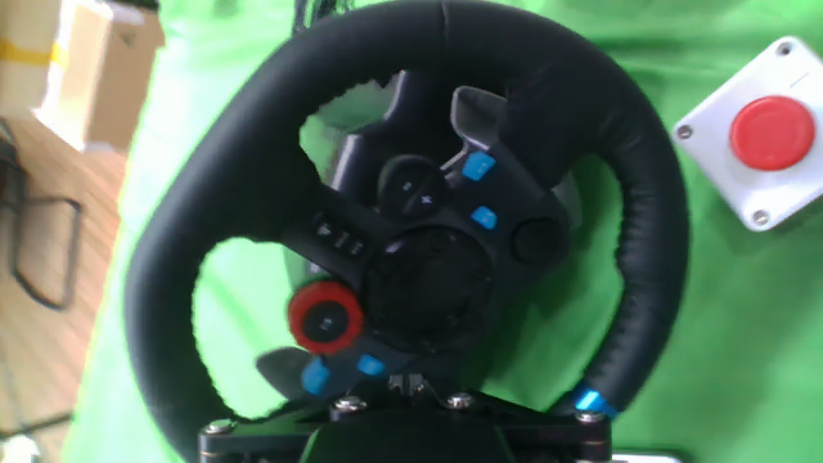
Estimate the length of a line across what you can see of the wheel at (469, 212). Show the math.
Actual span ≈ 24.9 cm
Endpoints: (137, 248), (683, 190)
Span in the image = √((683 - 137)² + (248 - 190)²) = 549 px
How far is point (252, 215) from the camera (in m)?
0.246
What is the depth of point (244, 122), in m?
0.225
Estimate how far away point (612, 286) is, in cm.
39.9
